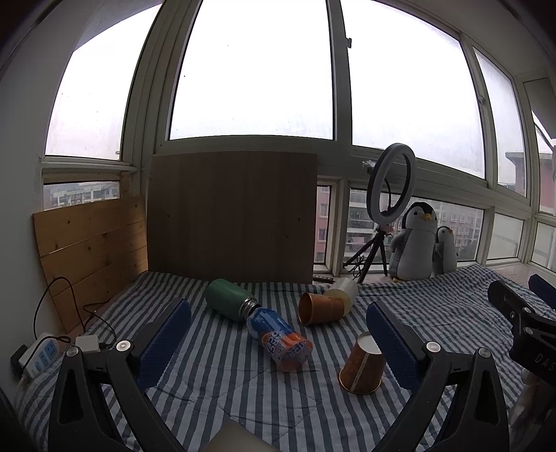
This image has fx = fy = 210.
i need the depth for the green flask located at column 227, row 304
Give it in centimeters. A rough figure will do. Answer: It's roughly 43 cm from the lens.
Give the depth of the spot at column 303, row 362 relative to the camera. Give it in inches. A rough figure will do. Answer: Looks like 12 in.
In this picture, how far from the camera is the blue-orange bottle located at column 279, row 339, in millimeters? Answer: Somewhere near 310 mm.
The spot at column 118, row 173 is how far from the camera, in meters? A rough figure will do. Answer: About 0.53 m from the camera.
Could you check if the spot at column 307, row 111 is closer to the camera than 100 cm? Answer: Yes.
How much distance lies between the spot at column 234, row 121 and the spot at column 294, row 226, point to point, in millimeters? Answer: Around 413 mm.
